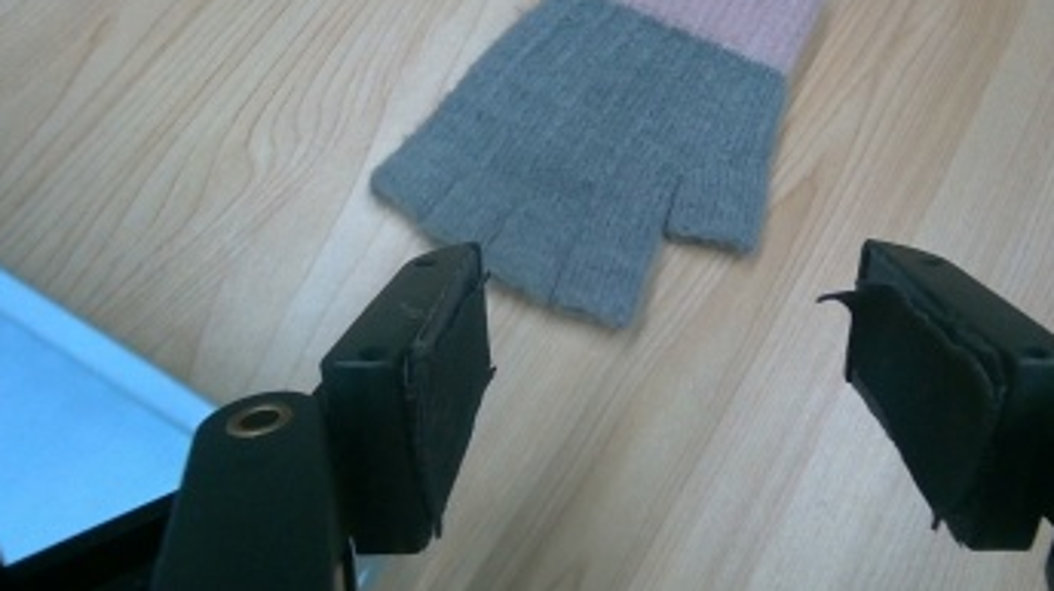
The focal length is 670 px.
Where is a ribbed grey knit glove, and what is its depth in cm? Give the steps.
Pixel: (589, 148)
Endpoints: (528, 14), (759, 224)
Span in pixels = √((759 − 528)² + (224 − 14)²) = 312 px
Real span ≈ 10.5 cm
Depth = focal length × real span / span in pixels = 670 × 10.5 / 312 = 22.5 cm
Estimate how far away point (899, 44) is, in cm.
24.6
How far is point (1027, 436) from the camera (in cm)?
7.5
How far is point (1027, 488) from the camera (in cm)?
7.7
